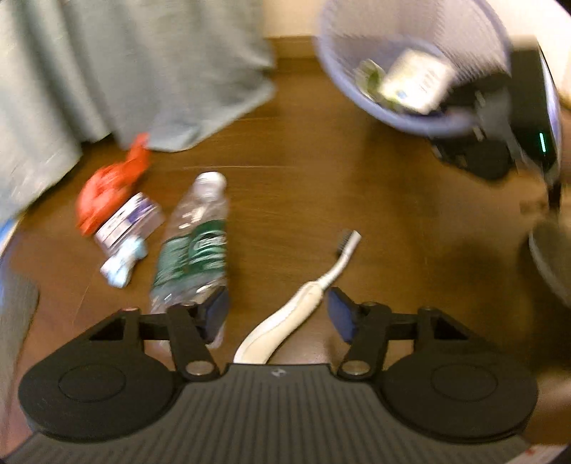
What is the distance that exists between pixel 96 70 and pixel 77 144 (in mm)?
222

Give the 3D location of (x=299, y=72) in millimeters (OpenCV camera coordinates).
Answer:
(41, -408, 615)

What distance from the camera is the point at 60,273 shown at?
29.7 centimetres

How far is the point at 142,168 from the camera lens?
375 mm

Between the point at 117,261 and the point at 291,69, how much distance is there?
63.6cm

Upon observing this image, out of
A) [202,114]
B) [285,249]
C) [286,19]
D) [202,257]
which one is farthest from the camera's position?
[286,19]

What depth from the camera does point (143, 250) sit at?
0.293 m

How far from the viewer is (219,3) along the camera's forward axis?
336mm

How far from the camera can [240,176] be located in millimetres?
367

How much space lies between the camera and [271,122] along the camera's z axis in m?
0.455

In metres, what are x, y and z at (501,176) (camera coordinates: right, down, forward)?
(0.181, -0.043, 0.165)

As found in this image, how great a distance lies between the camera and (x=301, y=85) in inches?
21.81

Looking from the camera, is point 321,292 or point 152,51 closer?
point 321,292

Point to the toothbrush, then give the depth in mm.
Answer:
[314,286], 239 mm

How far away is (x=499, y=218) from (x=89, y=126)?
0.752 metres

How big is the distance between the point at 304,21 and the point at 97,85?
23.54 inches

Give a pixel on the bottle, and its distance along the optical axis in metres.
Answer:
(195,246), 0.232 metres

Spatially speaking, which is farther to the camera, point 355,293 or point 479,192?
point 479,192

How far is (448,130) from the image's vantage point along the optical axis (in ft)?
0.653
